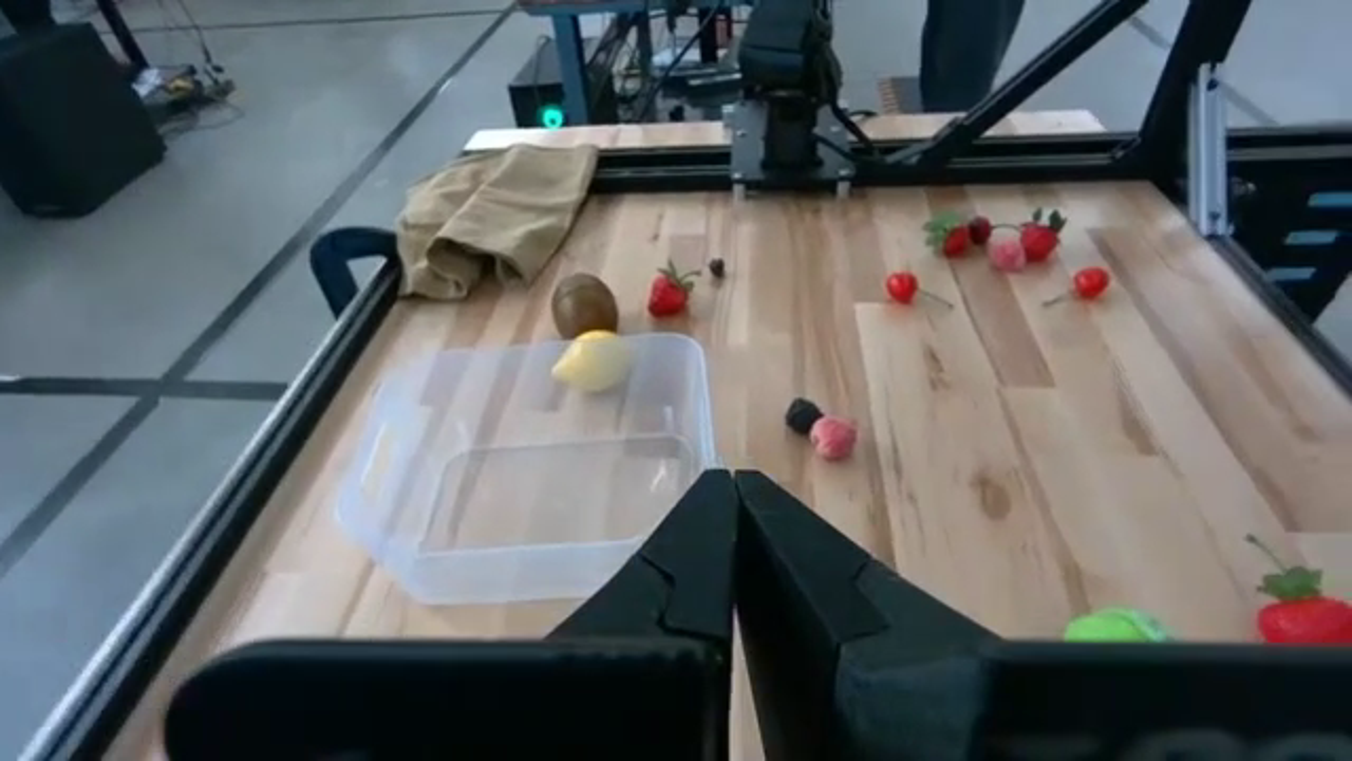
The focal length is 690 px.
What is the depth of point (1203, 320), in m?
0.528
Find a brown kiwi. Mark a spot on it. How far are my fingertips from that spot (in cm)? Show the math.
Where the fingertips would meet: at (744, 506), depth ≈ 11.0 cm
Brown kiwi: at (584, 307), depth ≈ 53.5 cm
Forward = object depth − fingertip depth = 53.5 − 11.0 = 42.5 cm
Right of the fingertips ≈ -8.6 cm
Down from the fingertips ≈ -8.1 cm
Straight-line distance = √(forward² + right² + down²) = √(42.5² + (-8.6)² + (-8.1)²) = 44.1 cm
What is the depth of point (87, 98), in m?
2.734
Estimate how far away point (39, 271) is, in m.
2.441
